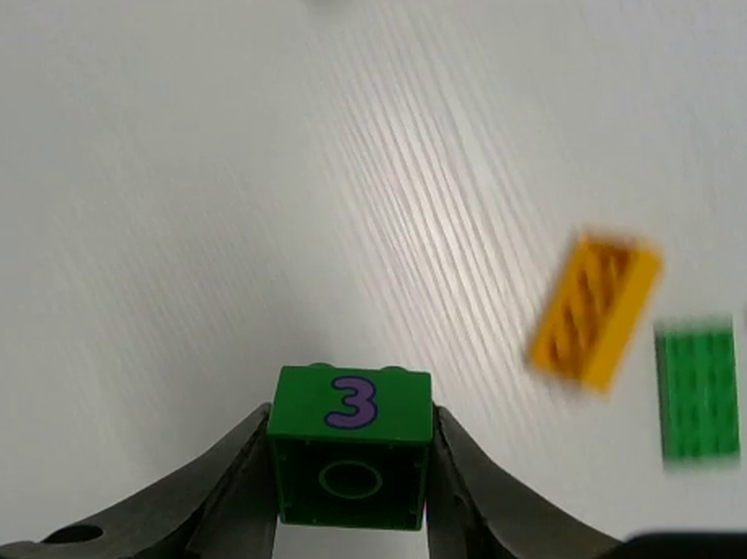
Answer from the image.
Q: Is the claim 'the orange lego near [605, 287] is nearer the camera than the dark green lego near [350, 430]' false?
A: yes
Q: Suppose someone insists the dark green lego near [350, 430] is not closer to the camera than the orange lego near [605, 287]. Are they right or wrong?
A: wrong
Q: After a horizontal mirror of the image, is the orange lego near [605, 287] found to the left or right of the dark green lego near [350, 430]?
A: left
Q: If objects were handed over in order from the top of the image to the bottom, which of the orange lego near [605, 287] or the dark green lego near [350, 430] would be handed over first?
A: the orange lego
Q: With a barrier placed midway between the orange lego near [605, 287] and the dark green lego near [350, 430], which side of it in the image, left or right, would the arm reach to grab the dark green lego near [350, 430]?
A: left
Q: If the photo were flipped upside down, which of the orange lego near [605, 287] or the dark green lego near [350, 430] would end up nearer the bottom edge?
A: the orange lego
